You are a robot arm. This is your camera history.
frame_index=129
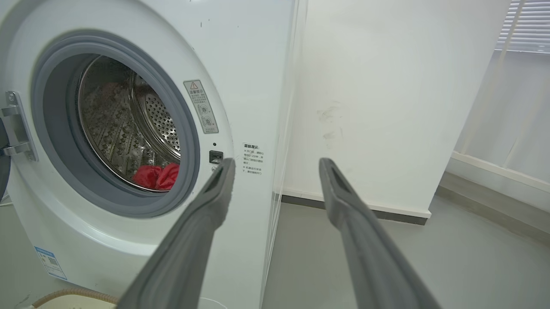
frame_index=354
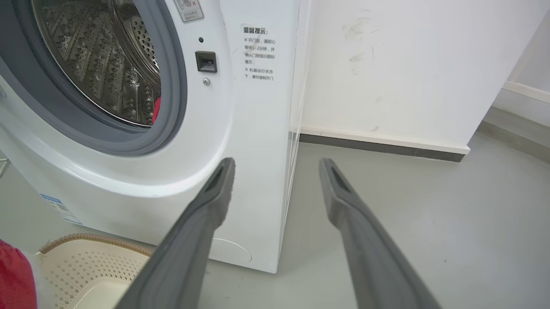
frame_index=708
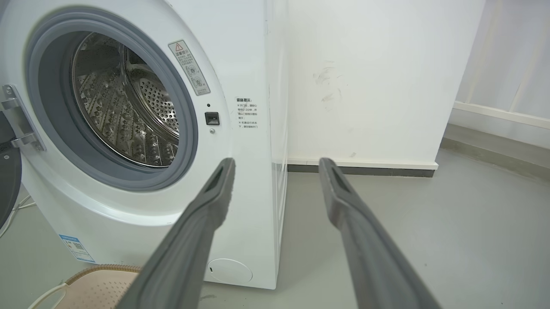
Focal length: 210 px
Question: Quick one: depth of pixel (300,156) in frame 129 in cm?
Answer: 96.6 cm

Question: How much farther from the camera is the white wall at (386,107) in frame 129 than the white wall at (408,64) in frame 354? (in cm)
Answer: 12.0 cm

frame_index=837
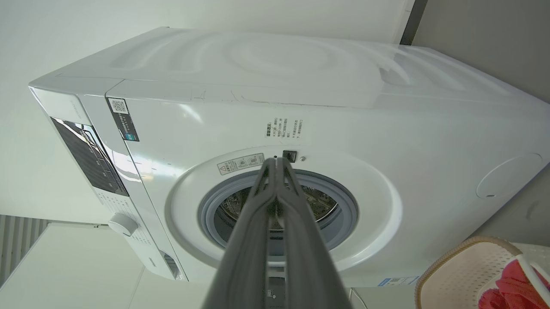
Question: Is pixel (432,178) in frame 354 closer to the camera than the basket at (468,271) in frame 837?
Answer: Nope

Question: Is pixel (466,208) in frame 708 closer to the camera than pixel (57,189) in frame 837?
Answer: Yep

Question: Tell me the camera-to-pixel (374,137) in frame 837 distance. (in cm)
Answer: 29.6 cm

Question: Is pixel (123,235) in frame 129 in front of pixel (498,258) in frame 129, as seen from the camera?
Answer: Yep

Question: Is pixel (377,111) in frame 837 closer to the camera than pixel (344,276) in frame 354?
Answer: Yep

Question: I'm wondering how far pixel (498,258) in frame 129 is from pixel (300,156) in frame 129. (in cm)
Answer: 91.6 cm

